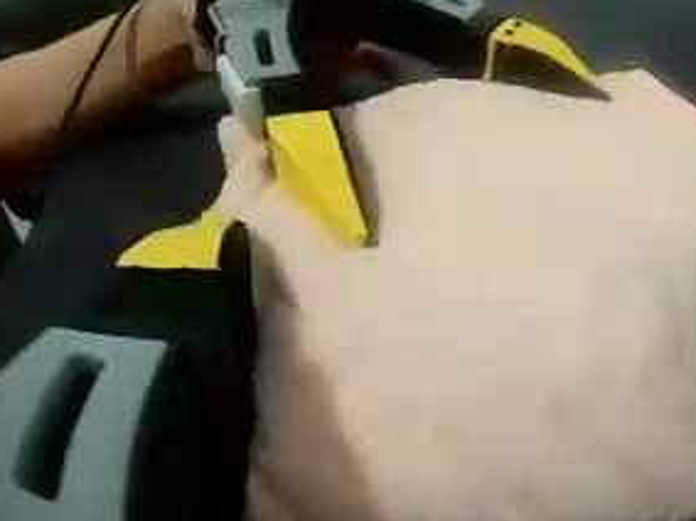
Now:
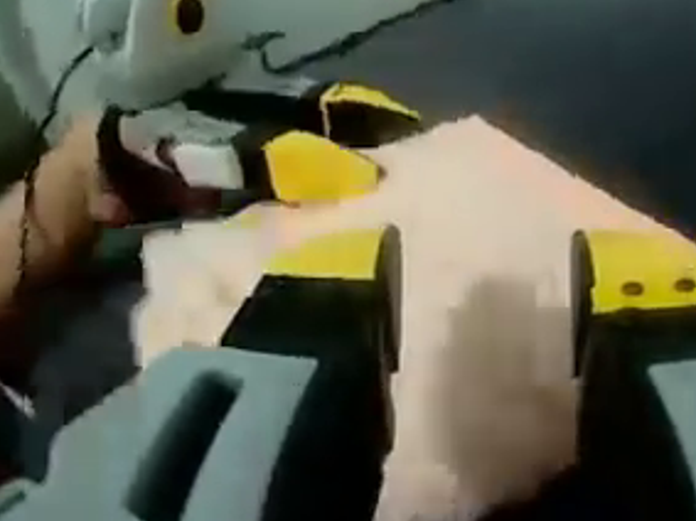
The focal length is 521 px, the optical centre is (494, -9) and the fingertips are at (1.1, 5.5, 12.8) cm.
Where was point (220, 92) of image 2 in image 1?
out of view
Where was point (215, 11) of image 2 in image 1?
out of view
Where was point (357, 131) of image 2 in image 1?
[528, 80]
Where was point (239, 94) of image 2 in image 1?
out of view
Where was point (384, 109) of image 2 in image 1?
[564, 67]
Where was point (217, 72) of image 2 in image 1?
out of view
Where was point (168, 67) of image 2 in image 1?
out of view
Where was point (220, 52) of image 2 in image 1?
out of view
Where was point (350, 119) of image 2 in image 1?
[523, 68]
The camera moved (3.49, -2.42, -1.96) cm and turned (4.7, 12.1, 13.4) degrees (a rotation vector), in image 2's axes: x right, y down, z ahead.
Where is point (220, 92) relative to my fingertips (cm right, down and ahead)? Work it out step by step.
In image 1: out of view, so can't triangulate
Depth ≈ 26.9 cm
Right of the camera ≈ -16.0 cm
Down from the camera ≈ 5.9 cm
From the fingertips = (right, down, depth) − fingertips = (-16.0, 5.9, 26.9) − (1.1, 5.5, 12.8) = (-17.1, 0.4, 14.1) cm
Would closing now pinch that exact spot? no
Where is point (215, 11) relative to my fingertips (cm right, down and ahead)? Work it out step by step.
In image 1: out of view, so can't triangulate
Depth ≈ 27.1 cm
Right of the camera ≈ -16.2 cm
Down from the camera ≈ 1.1 cm
From the fingertips = (right, down, depth) − fingertips = (-16.2, 1.1, 27.1) − (1.1, 5.5, 12.8) = (-17.3, -4.4, 14.3) cm
Would closing now pinch that exact spot? no
